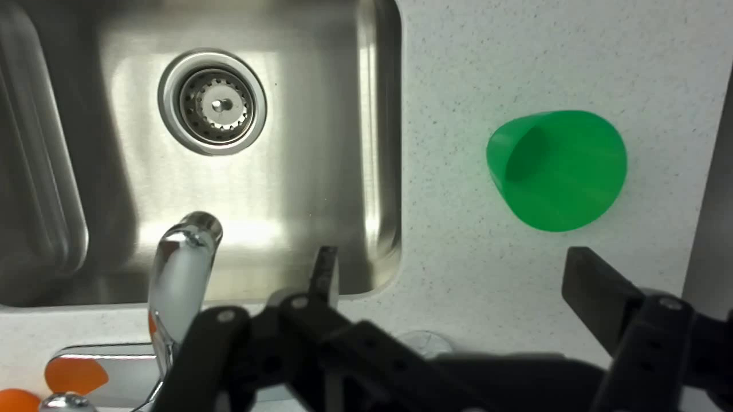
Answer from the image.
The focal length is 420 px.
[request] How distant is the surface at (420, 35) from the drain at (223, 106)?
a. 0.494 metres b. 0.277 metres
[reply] b.
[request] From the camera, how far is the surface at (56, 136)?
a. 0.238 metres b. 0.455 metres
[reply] b.
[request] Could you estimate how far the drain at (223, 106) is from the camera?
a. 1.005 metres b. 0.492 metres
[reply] b.
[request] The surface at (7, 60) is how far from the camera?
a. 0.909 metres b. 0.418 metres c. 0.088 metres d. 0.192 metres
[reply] b.
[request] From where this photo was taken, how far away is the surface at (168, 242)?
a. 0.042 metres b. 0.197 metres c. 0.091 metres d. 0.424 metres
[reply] b.
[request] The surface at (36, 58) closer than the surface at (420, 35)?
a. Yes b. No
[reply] b.
